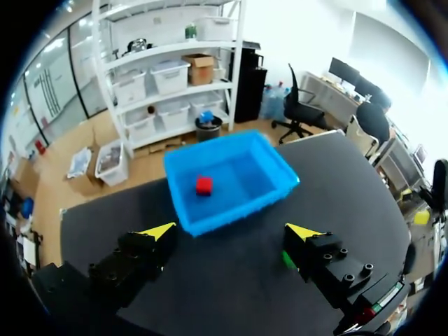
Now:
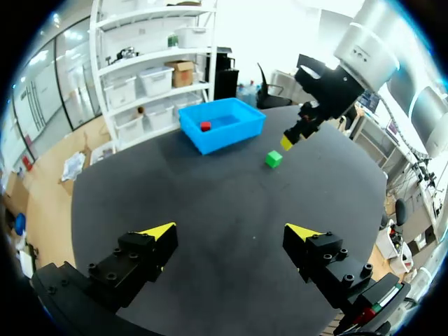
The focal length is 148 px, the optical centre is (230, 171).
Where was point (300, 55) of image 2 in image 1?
[333, 59]
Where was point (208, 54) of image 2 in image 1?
[233, 49]
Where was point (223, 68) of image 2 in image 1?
[249, 67]
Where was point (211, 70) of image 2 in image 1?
[235, 67]
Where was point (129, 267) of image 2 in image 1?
on the gripper
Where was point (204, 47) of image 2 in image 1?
[227, 40]
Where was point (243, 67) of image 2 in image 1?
[272, 66]
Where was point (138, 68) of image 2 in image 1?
[152, 61]
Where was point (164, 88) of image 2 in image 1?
[179, 86]
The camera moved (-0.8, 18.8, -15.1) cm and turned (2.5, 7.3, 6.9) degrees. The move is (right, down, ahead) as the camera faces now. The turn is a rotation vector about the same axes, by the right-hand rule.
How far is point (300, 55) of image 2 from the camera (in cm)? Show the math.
Match in image 1: (333, 59)
Lens distortion: too large to triangulate
Estimated depth ≈ 206.4 cm
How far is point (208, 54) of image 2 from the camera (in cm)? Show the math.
Match in image 1: (233, 49)
Lens distortion: too large to triangulate
Estimated depth ≈ 130.1 cm
